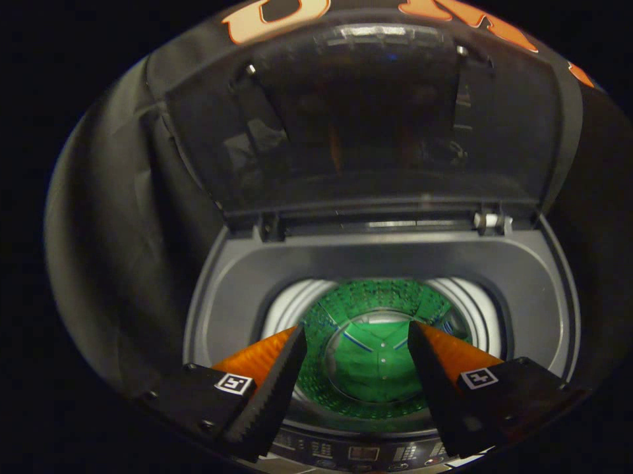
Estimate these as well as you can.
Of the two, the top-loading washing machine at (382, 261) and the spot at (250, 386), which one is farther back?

top-loading washing machine at (382, 261)

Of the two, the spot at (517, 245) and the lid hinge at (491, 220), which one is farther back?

lid hinge at (491, 220)

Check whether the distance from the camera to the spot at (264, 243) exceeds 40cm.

no

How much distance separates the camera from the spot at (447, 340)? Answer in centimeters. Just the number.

9.6

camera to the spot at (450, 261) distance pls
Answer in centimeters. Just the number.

19.3

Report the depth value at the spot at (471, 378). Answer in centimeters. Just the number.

5.1

